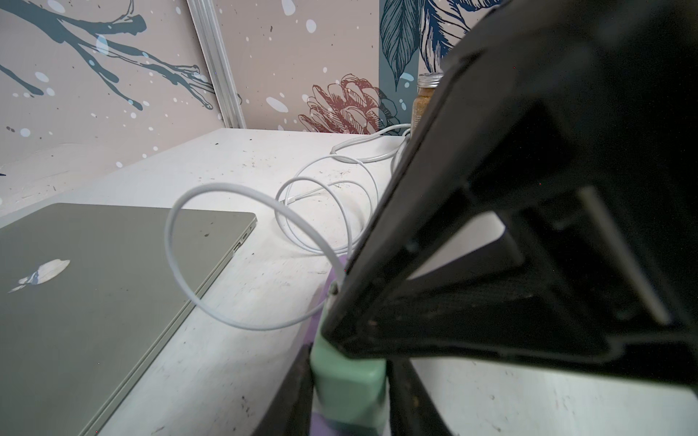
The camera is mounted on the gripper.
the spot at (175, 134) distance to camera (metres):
0.584
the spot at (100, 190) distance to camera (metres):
0.380
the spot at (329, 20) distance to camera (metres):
0.516
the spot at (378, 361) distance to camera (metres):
0.078
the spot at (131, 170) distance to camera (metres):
0.441
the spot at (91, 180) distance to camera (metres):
0.447
